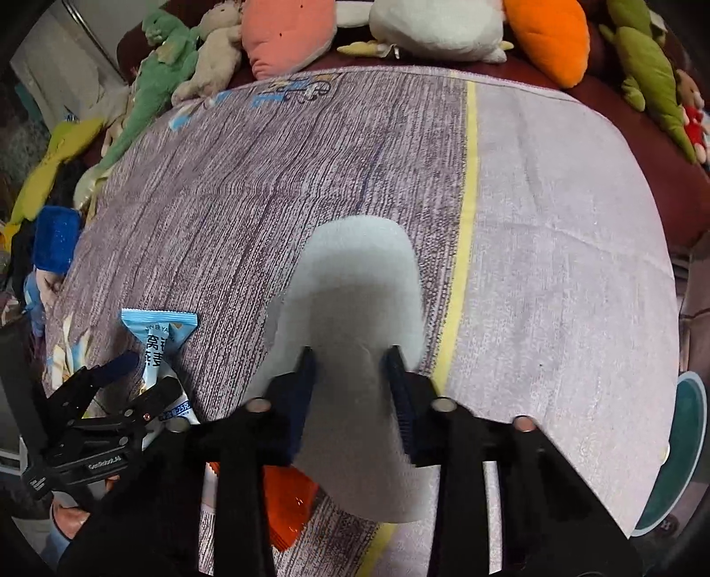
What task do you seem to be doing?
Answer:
I seem to be using a gripper to handle a pale, rounded piece of fabric on a covered surface.
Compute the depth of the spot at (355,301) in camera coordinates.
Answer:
139 millimetres
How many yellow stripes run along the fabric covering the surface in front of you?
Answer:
One yellow stripe
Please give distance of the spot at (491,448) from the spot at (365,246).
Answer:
121 millimetres
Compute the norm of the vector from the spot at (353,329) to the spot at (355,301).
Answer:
15 millimetres
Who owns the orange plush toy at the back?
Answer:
I can't tell who owns it from this photo.
